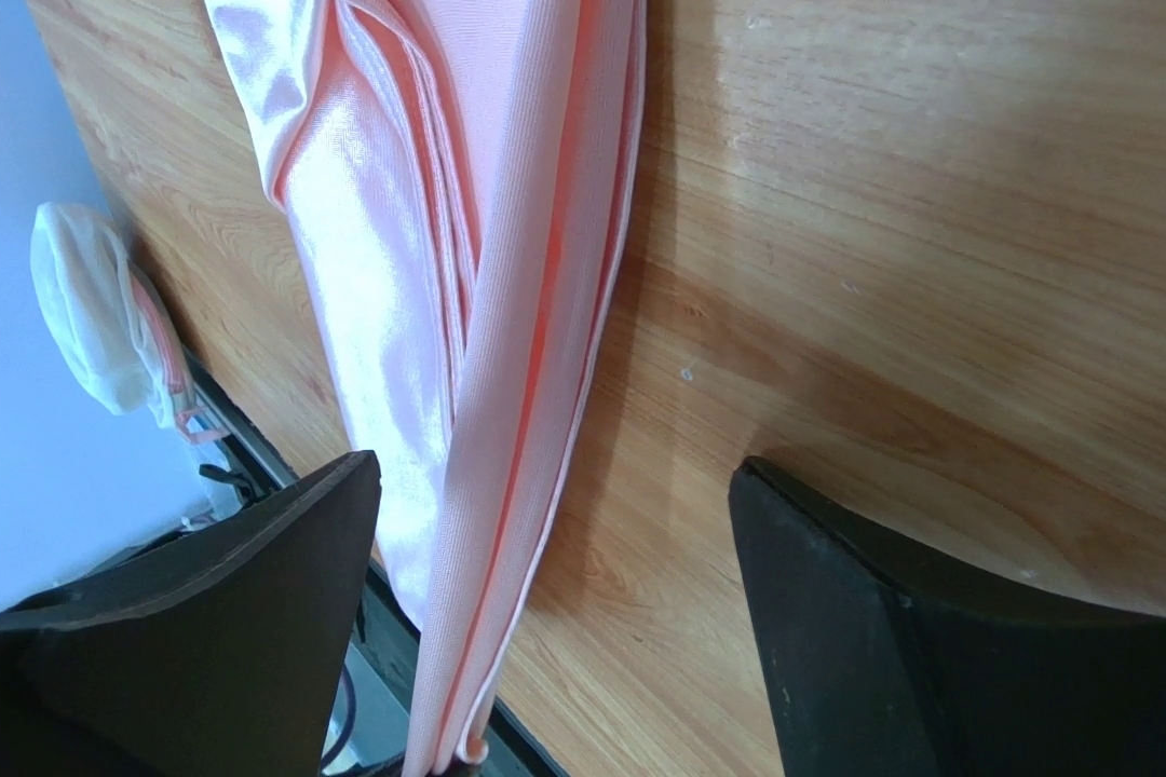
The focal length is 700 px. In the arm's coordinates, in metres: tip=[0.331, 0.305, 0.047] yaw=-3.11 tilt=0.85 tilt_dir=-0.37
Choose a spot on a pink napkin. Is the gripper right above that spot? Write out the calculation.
Pink napkin: pixel (445, 111)
Where the gripper would land: (647, 407)
Error right in the picture ≈ -0.062 m
Error up in the picture ≈ 0.060 m
Picture right, in the arm's axes = (cos(yaw), sin(yaw)) = (cos(-3.11), sin(-3.11)) = (-1.000, -0.032)
Picture up, in the arm's axes = (-sin(yaw), cos(yaw)) = (0.032, -1.000)
Move = error right × picture right + error up × picture up = -0.062 × (-1.000, -0.032) + 0.060 × (0.032, -1.000) = (0.064, -0.058) m
New position = tip + move = (0.331, 0.305) + (0.064, -0.058) = (0.395, 0.247) m
Length of the move = √(0.064² + (-0.058)²) = 0.086 m
Lined up (within 0.02 m)? 0.086 ≥ 0.02, so no
